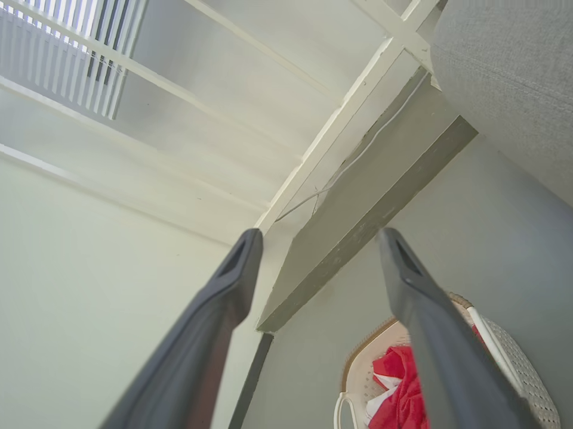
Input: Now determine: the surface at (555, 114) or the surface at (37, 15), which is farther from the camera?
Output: the surface at (37, 15)
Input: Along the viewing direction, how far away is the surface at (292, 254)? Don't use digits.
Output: one thousand ninety-nine millimetres
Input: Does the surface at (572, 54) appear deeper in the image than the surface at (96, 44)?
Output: no
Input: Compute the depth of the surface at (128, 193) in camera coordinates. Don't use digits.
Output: nine hundred thirty millimetres
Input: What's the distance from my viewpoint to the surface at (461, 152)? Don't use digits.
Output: six hundred forty-five millimetres
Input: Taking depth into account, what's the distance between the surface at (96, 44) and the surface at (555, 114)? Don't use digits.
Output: eight hundred forty-six millimetres
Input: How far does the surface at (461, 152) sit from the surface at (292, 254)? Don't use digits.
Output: six hundred sixty-four millimetres
